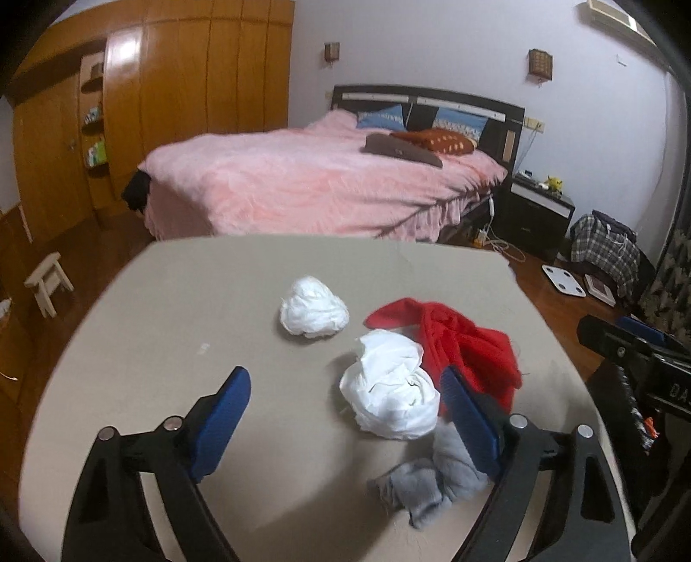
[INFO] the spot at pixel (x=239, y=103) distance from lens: 91.4 in
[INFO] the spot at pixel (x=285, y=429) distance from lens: 6.3 in
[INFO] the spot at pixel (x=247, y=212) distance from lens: 18.1 in
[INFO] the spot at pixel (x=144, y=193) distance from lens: 43.9 in
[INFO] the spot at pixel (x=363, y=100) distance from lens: 83.4 in
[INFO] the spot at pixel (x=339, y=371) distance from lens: 7.9 in
